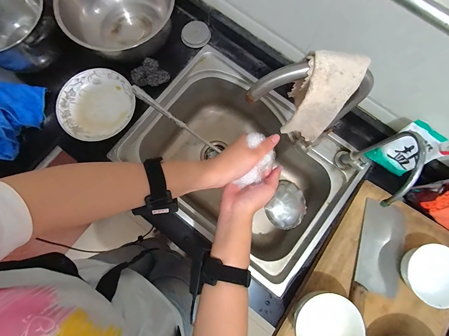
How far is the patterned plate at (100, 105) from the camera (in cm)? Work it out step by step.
Edge pixels: (55, 105), (135, 104)
Actual size: about 19.6 cm
Size in the image = sqrt((135 - 55)^2 + (105 - 104)^2) = 80 px
Focal length: about 230 px
Depth = focal length * actual size / size in the image = 230 * 19.6 / 80 = 56.4 cm
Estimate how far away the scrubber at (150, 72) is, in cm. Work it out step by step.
Edge pixels: (130, 74), (169, 74)
Actual size: about 9.9 cm
Size in the image = 169 - 130 = 39 px
Depth = focal length * actual size / size in the image = 230 * 9.9 / 39 = 58.4 cm
